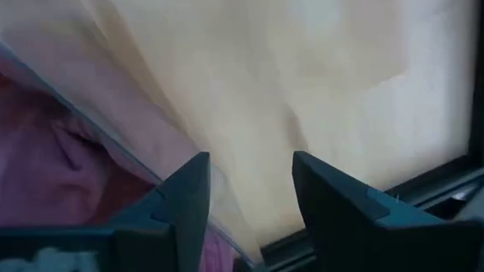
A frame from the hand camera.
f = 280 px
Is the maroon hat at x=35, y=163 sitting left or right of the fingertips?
left

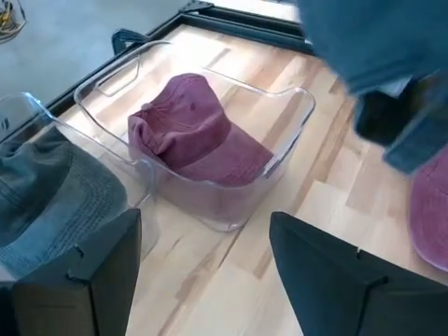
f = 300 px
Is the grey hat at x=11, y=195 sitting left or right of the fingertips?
left

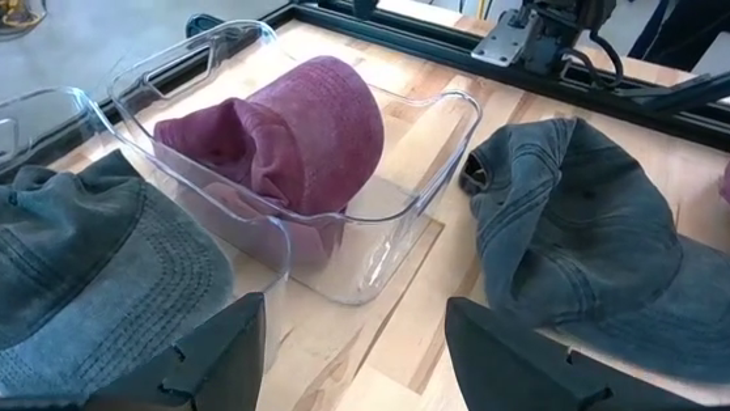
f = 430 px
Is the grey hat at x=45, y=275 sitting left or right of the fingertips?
left

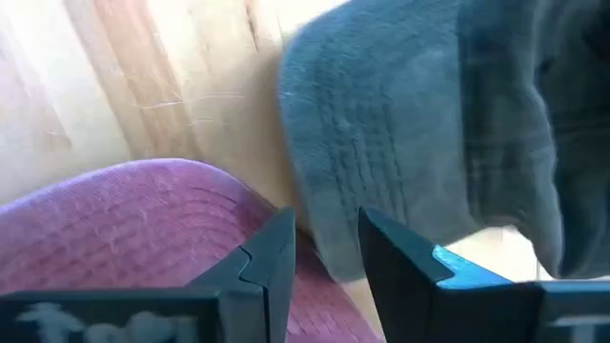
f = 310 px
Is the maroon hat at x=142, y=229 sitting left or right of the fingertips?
left

